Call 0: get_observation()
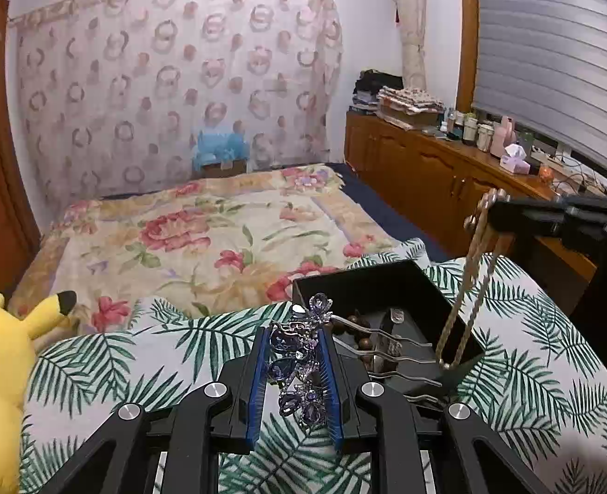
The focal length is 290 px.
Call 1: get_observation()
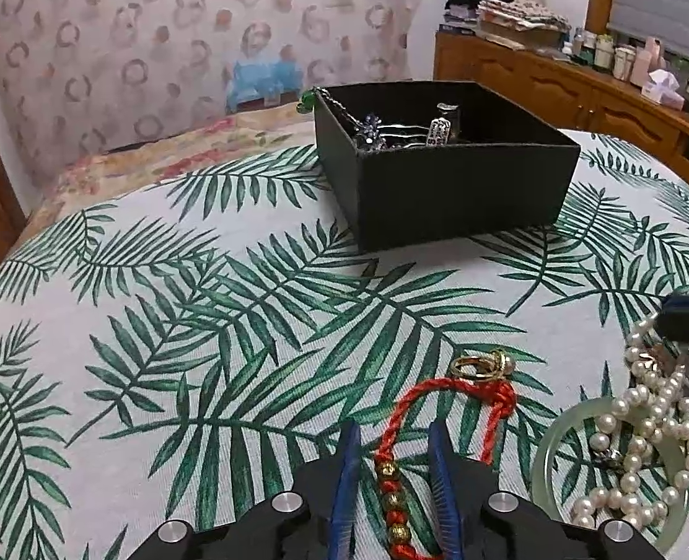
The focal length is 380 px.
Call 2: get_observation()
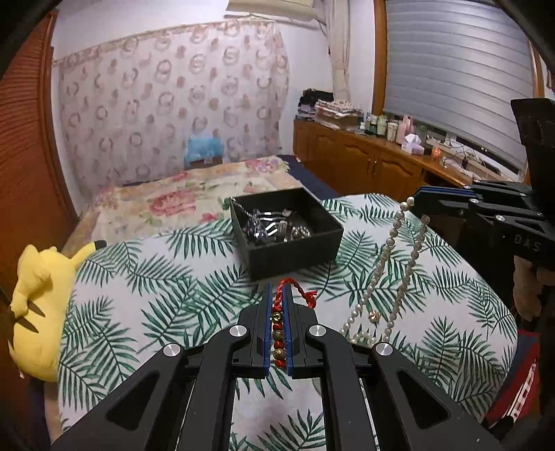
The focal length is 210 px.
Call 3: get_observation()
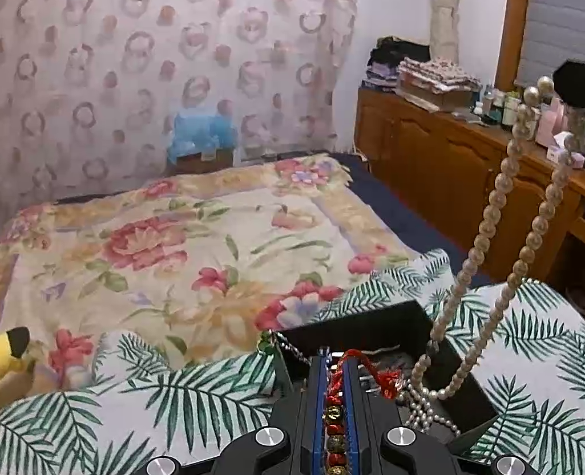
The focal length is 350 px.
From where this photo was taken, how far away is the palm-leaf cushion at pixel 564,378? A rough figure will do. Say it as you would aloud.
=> two hundred sixty-two millimetres
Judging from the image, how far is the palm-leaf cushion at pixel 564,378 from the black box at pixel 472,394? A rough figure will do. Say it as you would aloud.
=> one hundred fifty-nine millimetres
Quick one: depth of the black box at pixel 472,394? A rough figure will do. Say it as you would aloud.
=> two hundred fourteen millimetres
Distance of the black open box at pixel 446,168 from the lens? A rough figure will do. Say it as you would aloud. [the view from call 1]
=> one hundred seventy millimetres
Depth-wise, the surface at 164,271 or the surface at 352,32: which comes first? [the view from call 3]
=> the surface at 164,271
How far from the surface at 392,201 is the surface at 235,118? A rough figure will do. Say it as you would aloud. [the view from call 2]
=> one thousand eight hundred forty-two millimetres
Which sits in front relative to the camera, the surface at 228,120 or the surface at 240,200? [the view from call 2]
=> the surface at 240,200
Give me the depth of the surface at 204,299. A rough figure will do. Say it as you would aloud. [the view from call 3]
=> seven hundred fifty-nine millimetres
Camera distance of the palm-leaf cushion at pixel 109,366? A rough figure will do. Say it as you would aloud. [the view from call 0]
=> two hundred twelve millimetres
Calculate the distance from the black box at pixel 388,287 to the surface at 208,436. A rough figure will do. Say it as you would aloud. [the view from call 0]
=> two hundred fifty-one millimetres
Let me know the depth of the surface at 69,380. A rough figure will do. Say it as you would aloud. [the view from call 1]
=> one hundred forty-nine millimetres
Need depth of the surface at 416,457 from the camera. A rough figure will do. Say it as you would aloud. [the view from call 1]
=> one hundred eighteen millimetres
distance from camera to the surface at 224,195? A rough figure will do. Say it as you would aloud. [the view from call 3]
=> one thousand two hundred nine millimetres
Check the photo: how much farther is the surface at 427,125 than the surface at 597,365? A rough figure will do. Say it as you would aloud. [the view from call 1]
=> one hundred thirty-six millimetres
